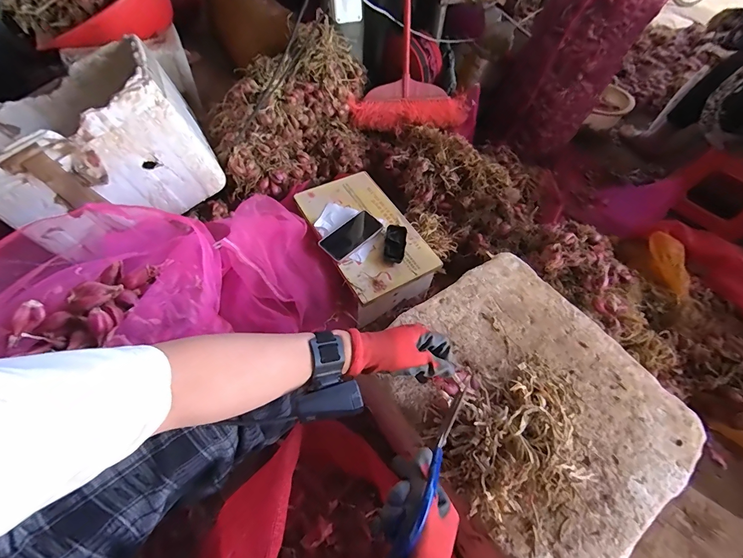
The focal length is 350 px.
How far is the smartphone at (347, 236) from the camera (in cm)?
85.9
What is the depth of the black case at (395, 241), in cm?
84.9
